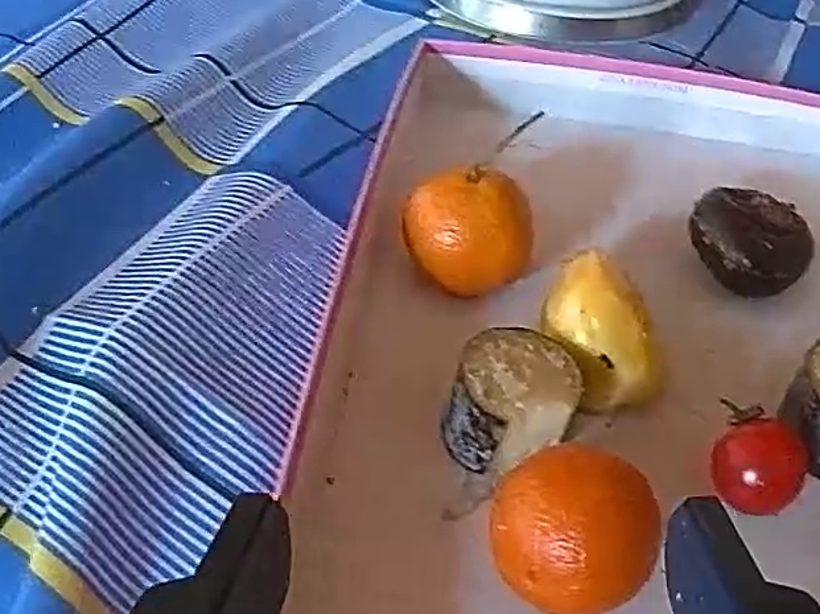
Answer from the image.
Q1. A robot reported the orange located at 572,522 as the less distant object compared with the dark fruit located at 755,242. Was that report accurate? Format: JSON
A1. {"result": "yes"}

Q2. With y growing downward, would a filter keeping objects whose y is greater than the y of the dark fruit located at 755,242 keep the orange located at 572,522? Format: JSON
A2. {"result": "yes"}

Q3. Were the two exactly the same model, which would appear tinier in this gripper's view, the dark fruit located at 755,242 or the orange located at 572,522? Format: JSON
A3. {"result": "the dark fruit"}

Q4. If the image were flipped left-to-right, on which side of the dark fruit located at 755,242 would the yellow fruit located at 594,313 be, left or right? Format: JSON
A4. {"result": "right"}

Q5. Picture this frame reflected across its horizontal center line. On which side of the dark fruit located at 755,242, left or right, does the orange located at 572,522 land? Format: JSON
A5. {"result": "left"}

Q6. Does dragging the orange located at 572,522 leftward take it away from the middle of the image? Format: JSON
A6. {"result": "no"}

